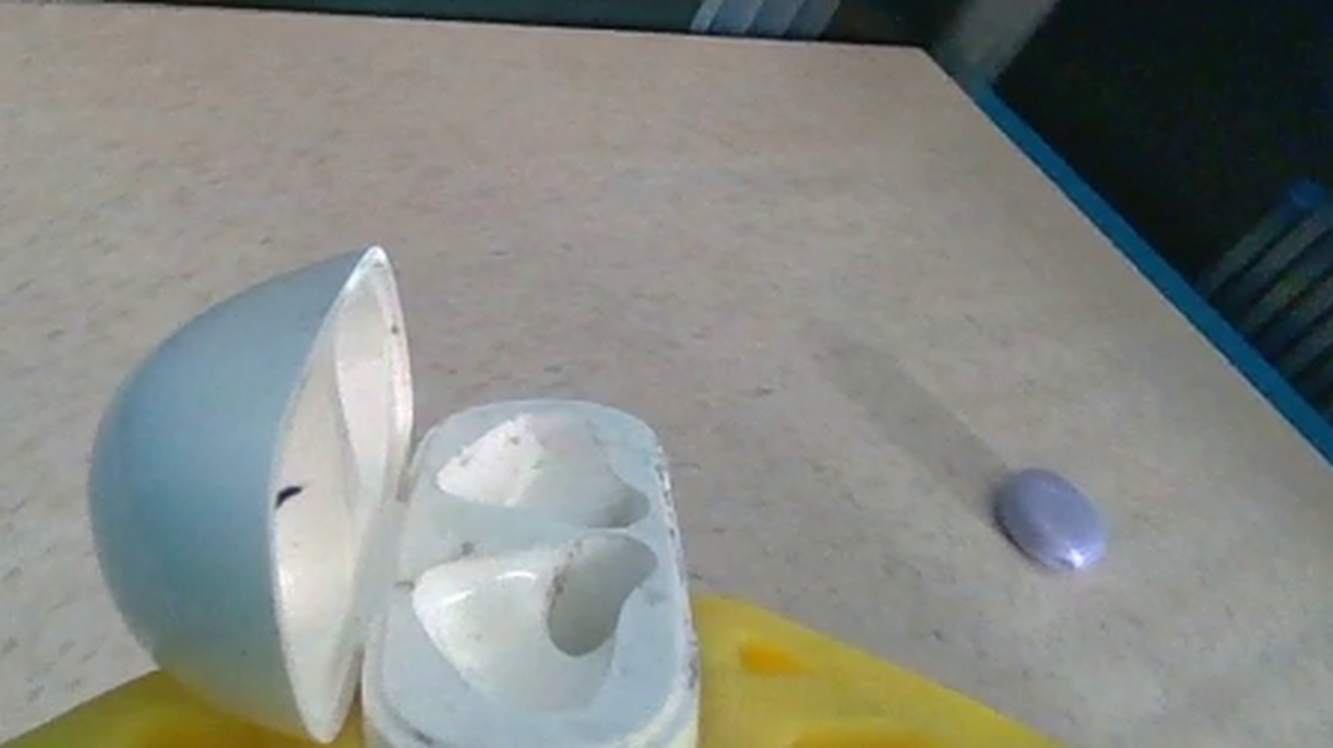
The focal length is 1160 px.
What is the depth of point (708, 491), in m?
0.487
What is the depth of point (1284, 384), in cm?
76.5
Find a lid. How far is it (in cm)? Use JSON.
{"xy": [238, 497], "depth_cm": 6.2}
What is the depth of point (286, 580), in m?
0.065
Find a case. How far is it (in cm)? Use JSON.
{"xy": [535, 719], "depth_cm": 6.3}
